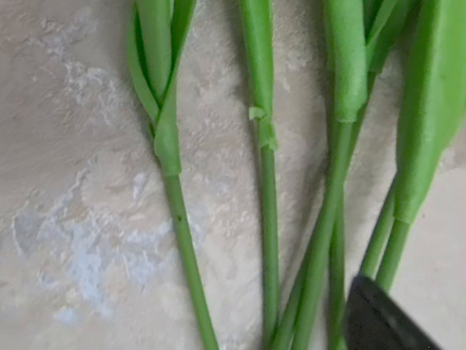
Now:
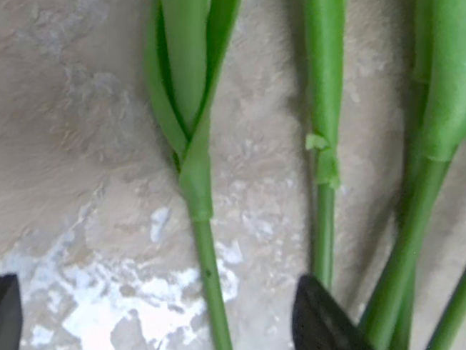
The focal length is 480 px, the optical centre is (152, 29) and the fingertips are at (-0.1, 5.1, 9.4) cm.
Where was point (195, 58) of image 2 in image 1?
[162, 47]
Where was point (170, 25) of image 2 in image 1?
[144, 24]
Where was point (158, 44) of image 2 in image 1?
[135, 38]
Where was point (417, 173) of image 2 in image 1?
[334, 138]
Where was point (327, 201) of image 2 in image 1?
[268, 161]
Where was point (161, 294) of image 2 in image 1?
[142, 243]
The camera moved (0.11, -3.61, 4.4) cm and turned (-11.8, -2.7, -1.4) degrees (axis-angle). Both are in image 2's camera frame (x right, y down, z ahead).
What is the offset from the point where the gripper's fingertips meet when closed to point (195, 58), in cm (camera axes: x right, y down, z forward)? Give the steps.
Same point in image 1: (162, 47)
Lens distortion: small
Without the rotation = (162, 47) rotated by (11.8, 2.7, 1.4) degrees = (186, -52)
Disparity in y = -52 - 58 = -110 px
Pixels from centre = -52 - 29 = -81 px
Depth = (focal length × move down - pixels from centre × move ahead) / disparity = (480 × (-3.61) - (-81) × 4.4) / (-110) = (-1732.8 - (-356.4)) / (-110) = -1376.4 / (-110) = 12.5 cm
Right of the camera = (x - centre x) × depth / focal length = (195 - 152) × 12.5 / 480 = 1.1 cm
Down from the camera = (y - centre y) × depth / focal length = (58 - 29) × 12.5 / 480 = 0.8 cm
From the fingertips = (right, down, depth) - fingertips = (1.1, 0.8, 12.5) - (-0.1, 5.1, 9.4) = (1.2, -4.3, 3.1) cm
Between the fingers? no
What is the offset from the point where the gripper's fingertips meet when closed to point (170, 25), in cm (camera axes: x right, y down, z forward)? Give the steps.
Same point in image 1: (144, 24)
Lens distortion: small
Without the rotation = (144, 24) rotated by (11.8, 2.7, 1.4) degrees = (168, -76)
Disparity in y = -76 - 25 = -101 px
Pixels from centre = -76 - 29 = -105 px
Depth = (focal length × move down - pixels from centre × move ahead) / disparity = (480 × (-3.61) - (-105) × 4.4) / (-101) = (-1732.8 - (-462)) / (-101) = -1270.8 / (-101) = 12.6 cm
Right of the camera = (x - centre x) × depth / focal length = (170 - 152) × 12.6 / 480 = 0.5 cm
Down from the camera = (y - centre y) × depth / focal length = (25 - 29) × 12.6 / 480 = -0.1 cm
From the fingertips = (right, down, depth) - fingertips = (0.5, -0.1, 12.6) - (-0.1, 5.1, 9.4) = (0.6, -5.2, 3.2) cm
Between the fingers? no
